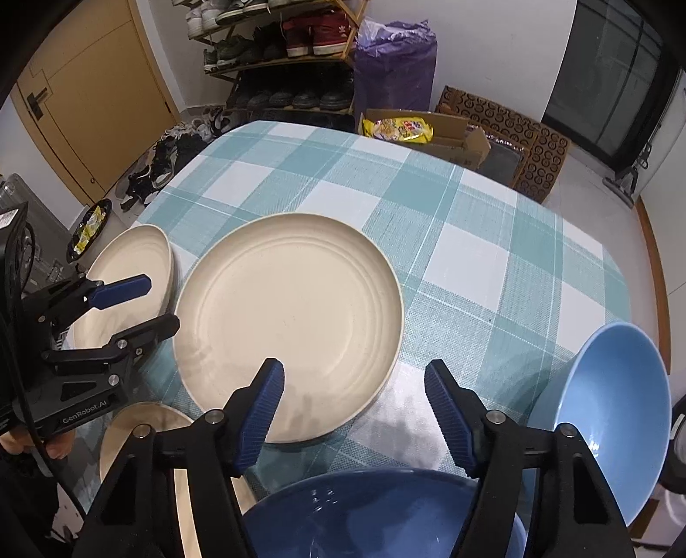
Input: How far into the scene is the surface at column 188, row 264, counting from the camera?
A: 42cm
B: 27cm
Output: B
Input: How far back from the lens is the surface at column 548, row 356?
A: 26cm
B: 13cm
C: 19cm
Output: C
Input: how far behind the surface at column 521, row 317, depth-wise, is the surface at column 254, row 94?
A: 44cm
B: 29cm
C: 68cm
Output: C
